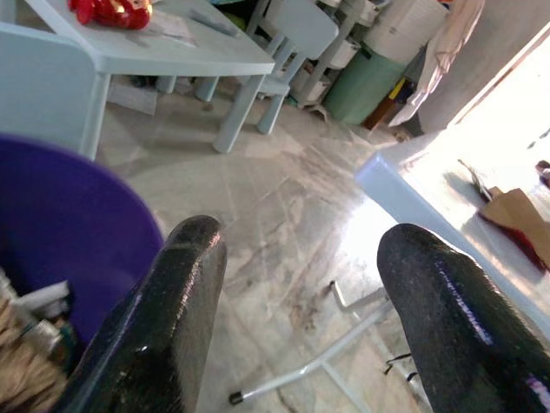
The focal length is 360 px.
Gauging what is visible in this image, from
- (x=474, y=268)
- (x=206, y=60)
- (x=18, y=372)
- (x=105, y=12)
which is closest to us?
(x=474, y=268)

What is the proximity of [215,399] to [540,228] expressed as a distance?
0.79m

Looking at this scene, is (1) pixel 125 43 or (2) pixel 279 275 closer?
(1) pixel 125 43

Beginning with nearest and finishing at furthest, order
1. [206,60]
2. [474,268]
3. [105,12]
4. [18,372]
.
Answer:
[474,268], [18,372], [105,12], [206,60]

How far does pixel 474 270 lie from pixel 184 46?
1.10m

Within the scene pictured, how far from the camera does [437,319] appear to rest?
0.07 m

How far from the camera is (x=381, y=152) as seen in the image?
0.41 metres

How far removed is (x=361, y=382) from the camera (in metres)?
1.11

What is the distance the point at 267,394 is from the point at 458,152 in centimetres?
76.3

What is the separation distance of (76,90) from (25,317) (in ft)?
0.98

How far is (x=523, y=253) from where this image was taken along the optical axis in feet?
1.38

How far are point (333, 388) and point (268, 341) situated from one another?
23.8 centimetres

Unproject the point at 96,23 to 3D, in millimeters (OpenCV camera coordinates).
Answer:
(-432, -445, 858)

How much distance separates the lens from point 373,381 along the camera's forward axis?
1139 millimetres

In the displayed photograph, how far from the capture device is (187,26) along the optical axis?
112.7cm

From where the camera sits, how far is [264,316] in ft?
3.60

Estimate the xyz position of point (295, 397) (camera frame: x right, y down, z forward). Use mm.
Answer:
(57, 528, 974)

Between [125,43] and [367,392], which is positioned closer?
[125,43]

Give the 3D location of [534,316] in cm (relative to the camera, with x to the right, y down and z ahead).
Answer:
(25.4, 10.8, 34.2)

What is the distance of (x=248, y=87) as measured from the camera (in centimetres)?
136.7

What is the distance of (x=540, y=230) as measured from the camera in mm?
447

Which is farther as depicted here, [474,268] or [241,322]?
[241,322]

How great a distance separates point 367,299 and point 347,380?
287 mm
